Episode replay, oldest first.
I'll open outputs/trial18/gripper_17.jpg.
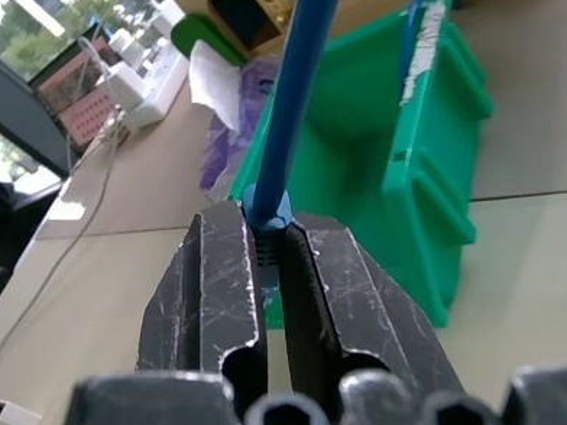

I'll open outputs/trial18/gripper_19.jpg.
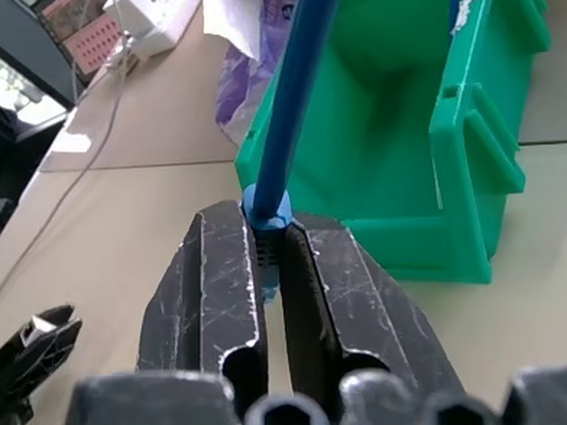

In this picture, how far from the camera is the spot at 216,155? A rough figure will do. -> Around 19 inches.
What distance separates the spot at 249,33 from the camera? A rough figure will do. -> About 17 inches from the camera.
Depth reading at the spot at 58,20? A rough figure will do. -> Approximately 39 inches.
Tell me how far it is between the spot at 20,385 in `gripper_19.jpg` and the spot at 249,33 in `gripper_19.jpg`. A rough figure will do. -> roughly 12 inches
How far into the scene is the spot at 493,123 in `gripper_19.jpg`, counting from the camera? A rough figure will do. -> Looks like 10 inches.
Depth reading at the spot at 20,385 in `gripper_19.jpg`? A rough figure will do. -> About 15 inches.
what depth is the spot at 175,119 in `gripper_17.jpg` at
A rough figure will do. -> That's 29 inches.
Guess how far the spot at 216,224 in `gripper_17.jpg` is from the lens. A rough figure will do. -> Depth: 3 inches.
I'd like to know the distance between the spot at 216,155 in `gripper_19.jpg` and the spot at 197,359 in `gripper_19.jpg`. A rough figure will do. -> Estimated: 17 inches.
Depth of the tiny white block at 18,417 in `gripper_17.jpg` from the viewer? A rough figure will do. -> Roughly 18 inches from the viewpoint.
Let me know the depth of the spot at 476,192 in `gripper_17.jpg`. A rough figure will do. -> 13 inches from the camera.
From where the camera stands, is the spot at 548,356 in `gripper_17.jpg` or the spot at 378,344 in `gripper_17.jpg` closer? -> the spot at 378,344 in `gripper_17.jpg`
